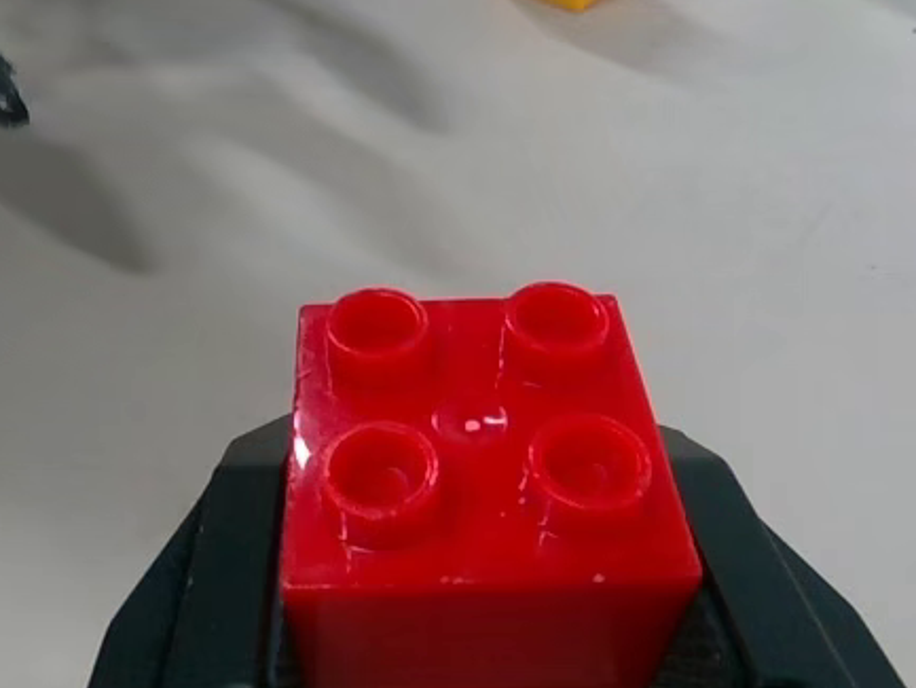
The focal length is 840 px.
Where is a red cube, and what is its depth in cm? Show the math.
Location: (491, 568)
Edges: (284, 530), (684, 515)
Size in the image = √((684 - 284)² + (530 - 515)²) = 400 px
Real size ≈ 3.2 cm
Distance = focal length · real size / size in the image = 840 · 3.2 / 400 = 6.7 cm
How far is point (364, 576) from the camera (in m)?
0.06
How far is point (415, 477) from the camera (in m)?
0.07
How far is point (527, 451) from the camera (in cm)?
7.0
